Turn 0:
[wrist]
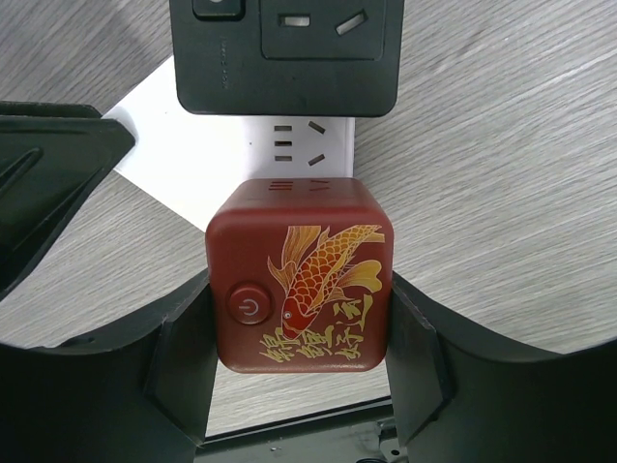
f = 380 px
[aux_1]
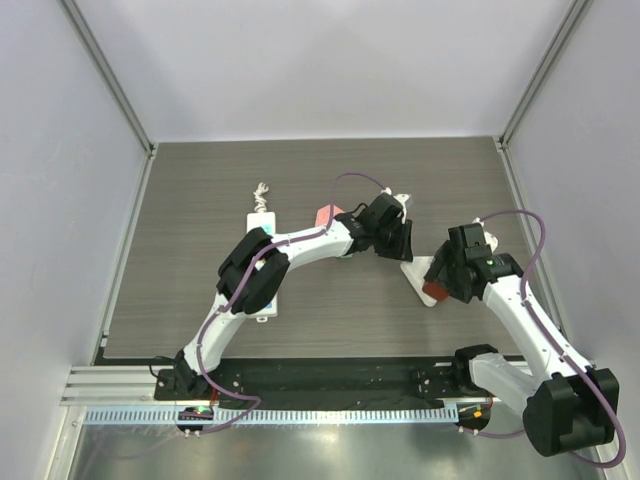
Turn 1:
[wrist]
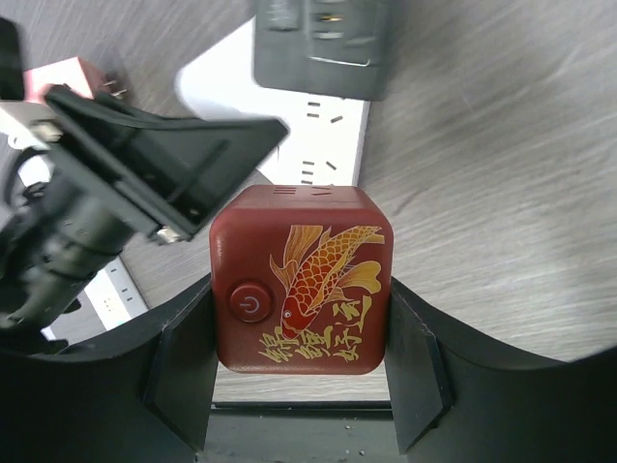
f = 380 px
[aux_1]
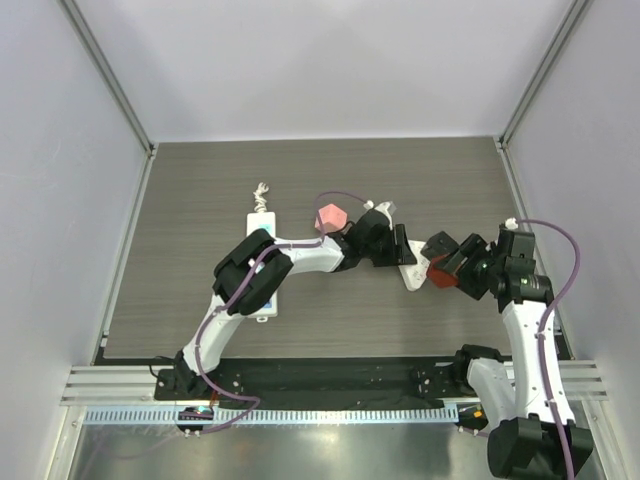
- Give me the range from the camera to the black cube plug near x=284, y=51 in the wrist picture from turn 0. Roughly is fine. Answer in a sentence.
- The depth of the black cube plug near x=284, y=51 in the wrist picture from turn 0 is 0.11 meters.
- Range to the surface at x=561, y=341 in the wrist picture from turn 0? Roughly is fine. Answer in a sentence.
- Along the camera's viewing axis, the surface at x=561, y=341 in the wrist picture from turn 0 is 0.22 meters out.
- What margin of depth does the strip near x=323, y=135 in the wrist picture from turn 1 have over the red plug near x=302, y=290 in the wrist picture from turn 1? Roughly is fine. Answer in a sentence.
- From the camera, the strip near x=323, y=135 in the wrist picture from turn 1 is more distant than the red plug near x=302, y=290 in the wrist picture from turn 1 by 0.13 meters.
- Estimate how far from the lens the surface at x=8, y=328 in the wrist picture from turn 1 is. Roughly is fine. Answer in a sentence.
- The estimated depth of the surface at x=8, y=328 in the wrist picture from turn 1 from the camera is 0.23 meters.
